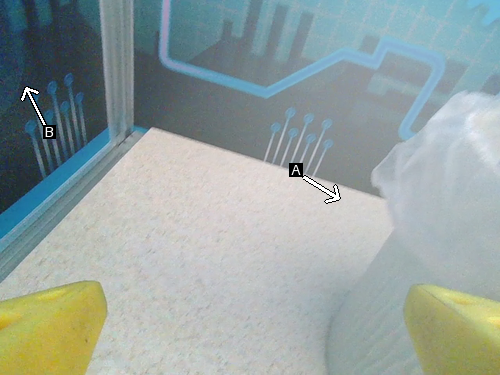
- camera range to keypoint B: 40.5 cm
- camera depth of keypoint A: 62.2 cm
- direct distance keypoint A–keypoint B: 55.2 cm
